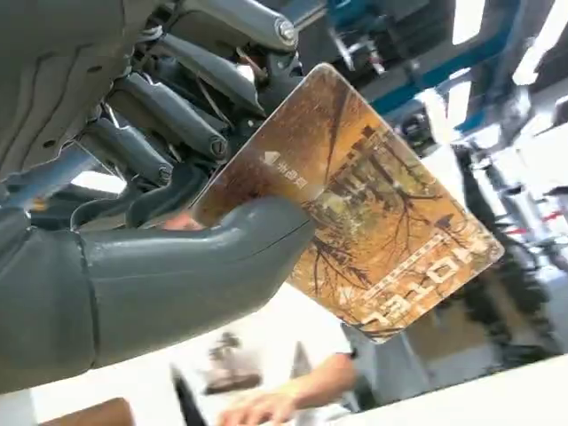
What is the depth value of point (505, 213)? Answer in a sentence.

It's 1.76 m away.

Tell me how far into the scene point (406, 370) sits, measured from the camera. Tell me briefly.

2.36 m from the camera.

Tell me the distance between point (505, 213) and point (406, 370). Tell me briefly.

About 1.18 m apart.

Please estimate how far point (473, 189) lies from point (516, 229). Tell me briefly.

About 0.26 m, straight-line.

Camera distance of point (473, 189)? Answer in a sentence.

Point (473, 189) sits about 1.79 m away.

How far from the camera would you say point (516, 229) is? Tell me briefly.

Roughly 1.73 m from the viewpoint.

